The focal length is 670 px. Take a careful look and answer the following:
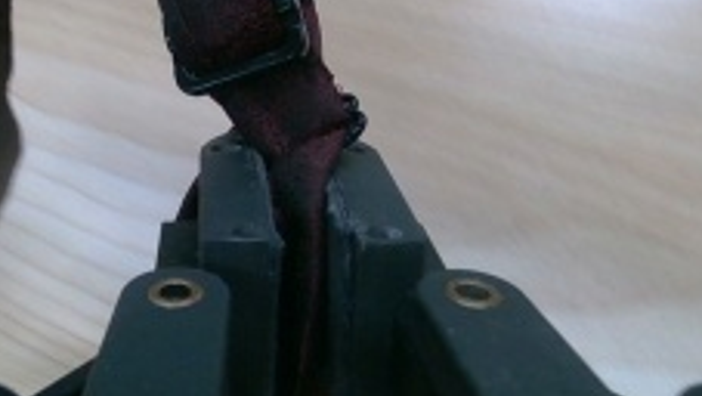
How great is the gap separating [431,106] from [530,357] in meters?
0.138

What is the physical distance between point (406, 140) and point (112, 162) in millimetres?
85

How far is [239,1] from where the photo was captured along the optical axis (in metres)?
0.090

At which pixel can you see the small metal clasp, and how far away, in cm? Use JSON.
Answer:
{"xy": [239, 17], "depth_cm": 9.1}

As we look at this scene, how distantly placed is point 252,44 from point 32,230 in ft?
0.394

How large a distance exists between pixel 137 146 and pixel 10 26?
69 millimetres

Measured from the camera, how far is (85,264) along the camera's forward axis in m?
0.176

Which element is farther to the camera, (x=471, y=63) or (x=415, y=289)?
(x=471, y=63)

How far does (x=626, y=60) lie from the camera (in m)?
0.207

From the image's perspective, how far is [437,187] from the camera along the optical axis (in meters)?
0.189

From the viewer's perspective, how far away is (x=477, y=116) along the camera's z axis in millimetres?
199

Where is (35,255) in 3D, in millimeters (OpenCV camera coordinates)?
(-88, 16, 177)

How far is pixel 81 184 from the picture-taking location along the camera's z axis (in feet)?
0.610

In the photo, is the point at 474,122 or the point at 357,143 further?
the point at 474,122

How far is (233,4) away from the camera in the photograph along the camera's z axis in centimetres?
9.0

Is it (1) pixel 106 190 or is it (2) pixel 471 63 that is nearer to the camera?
(1) pixel 106 190

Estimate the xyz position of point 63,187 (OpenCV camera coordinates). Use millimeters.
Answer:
(-84, -3, 185)

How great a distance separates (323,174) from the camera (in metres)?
0.095
